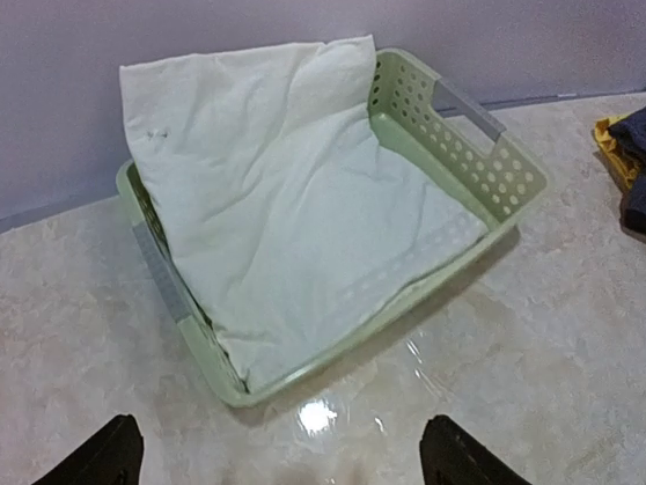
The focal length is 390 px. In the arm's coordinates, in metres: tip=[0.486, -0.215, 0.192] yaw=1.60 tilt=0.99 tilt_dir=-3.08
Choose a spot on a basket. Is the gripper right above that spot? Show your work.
Basket: at (491, 169)
Spot straight below the gripper: (295, 451)
Gap right in the image ≈ 0.179 m
Gap up in the image ≈ 0.213 m
Image right, in the arm's axes = (cos(yaw), sin(yaw)) = (cos(1.60), sin(1.60)) = (-0.029, 1.000)
Image up, in the arm's axes = (-sin(yaw), cos(yaw)) = (-1.000, -0.029)
Move = gap right × image right + gap up × image up = 0.179 × (-0.029, 1.000) + 0.213 × (-1.000, -0.029) = (-0.218, 0.173) m
Goal = tip + move = (0.486, -0.215) + (-0.218, 0.173) = (0.268, -0.042) m
Length of the move = √((-0.218)² + 0.173²) = 0.278 m
Lined up (within 0.02 m)? 0.278 ≥ 0.02, so no
